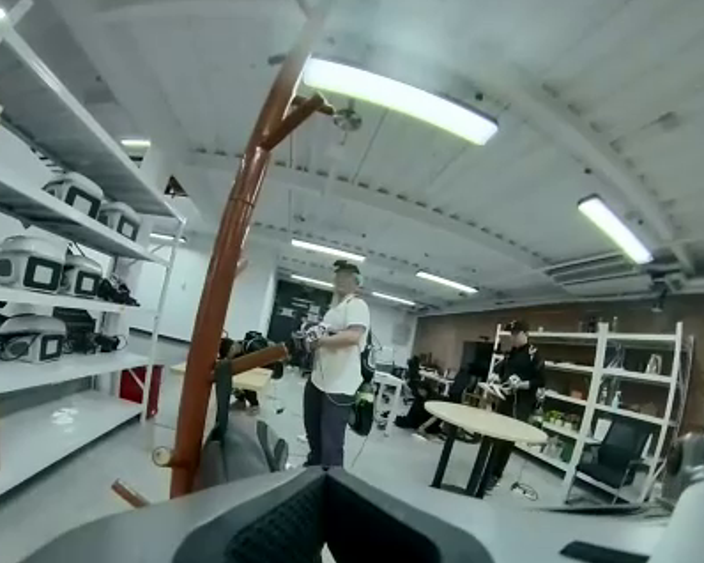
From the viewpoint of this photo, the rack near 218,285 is 0.9 feet away.
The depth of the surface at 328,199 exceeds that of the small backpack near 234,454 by 10.8 feet.
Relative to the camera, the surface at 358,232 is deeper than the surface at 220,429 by 13.5 feet.
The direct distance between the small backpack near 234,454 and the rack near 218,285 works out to 0.6 feet.
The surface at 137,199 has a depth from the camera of 5.4 feet.
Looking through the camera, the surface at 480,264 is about 14.4 feet away.
